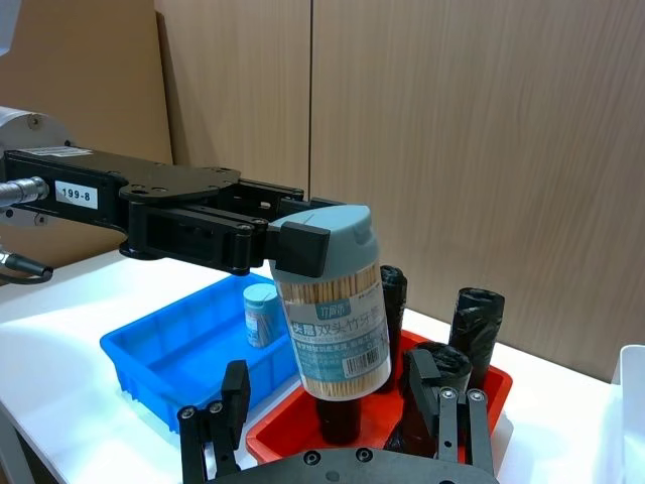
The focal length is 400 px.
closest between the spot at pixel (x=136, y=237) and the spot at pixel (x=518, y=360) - the spot at pixel (x=136, y=237)
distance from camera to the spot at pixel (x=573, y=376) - 52 cm
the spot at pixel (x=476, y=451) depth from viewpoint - 12 cm
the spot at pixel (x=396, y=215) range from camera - 63 cm
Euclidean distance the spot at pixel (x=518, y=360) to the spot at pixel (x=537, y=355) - 3 cm
